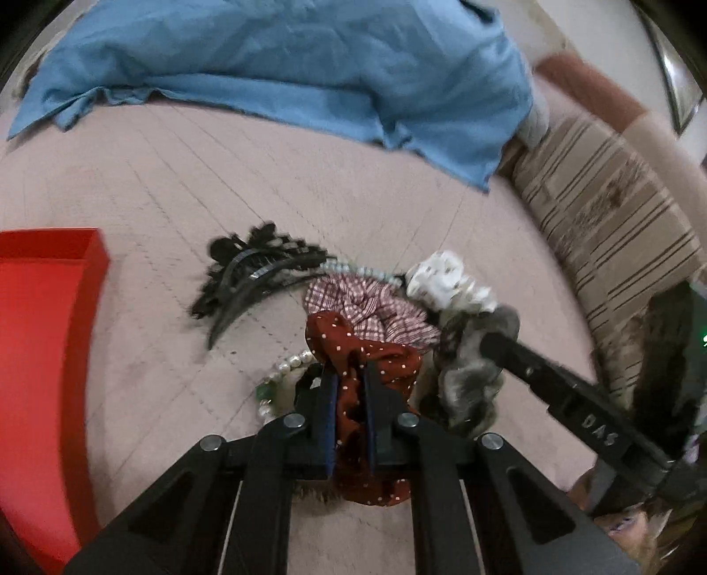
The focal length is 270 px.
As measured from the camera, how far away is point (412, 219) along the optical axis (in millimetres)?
309

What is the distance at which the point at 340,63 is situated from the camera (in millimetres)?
292

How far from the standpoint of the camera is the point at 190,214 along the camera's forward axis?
19.2cm

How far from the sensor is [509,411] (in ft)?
0.744

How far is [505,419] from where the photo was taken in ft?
0.722

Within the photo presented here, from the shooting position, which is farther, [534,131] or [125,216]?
[534,131]

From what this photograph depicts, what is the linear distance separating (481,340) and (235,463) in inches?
5.12

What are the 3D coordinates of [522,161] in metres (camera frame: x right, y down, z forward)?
(0.444, -0.348, 0.536)

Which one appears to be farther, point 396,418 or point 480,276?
point 480,276

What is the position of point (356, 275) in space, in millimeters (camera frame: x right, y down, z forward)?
(4, -16, 207)

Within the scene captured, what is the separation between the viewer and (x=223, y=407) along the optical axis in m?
0.142

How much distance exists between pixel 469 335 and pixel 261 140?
0.991ft

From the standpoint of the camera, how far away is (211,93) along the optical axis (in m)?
0.273

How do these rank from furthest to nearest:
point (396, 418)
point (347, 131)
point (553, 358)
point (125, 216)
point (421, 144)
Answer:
point (421, 144) → point (347, 131) → point (553, 358) → point (125, 216) → point (396, 418)

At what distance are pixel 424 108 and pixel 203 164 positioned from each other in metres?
0.390

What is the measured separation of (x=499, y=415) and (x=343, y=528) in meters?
0.180

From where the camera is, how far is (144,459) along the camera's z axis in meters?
0.101

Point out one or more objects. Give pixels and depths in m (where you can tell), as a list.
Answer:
- plaid scrunchie [367,305]: 0.188 m
- dark red dotted scrunchie [376,354]: 0.122 m
- red tray [40,336]
- blue sheet [274,58]
- pearl bracelet [283,372]
- striped cushion [610,212]
